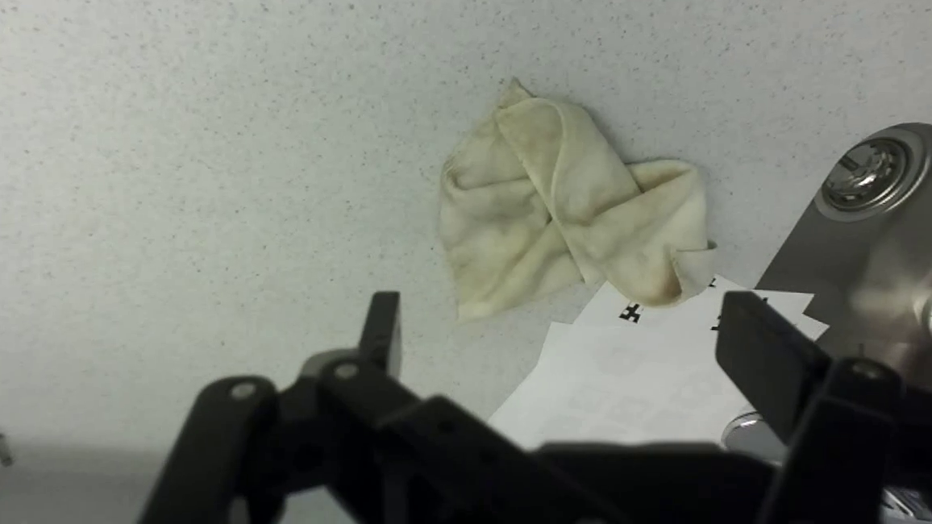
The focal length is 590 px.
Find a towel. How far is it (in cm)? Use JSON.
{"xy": [572, 205], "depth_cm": 40.6}
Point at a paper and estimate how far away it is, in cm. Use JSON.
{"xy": [634, 383], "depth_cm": 54.9}
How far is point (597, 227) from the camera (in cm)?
42.4
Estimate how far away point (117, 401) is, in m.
0.522
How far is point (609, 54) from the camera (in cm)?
36.5
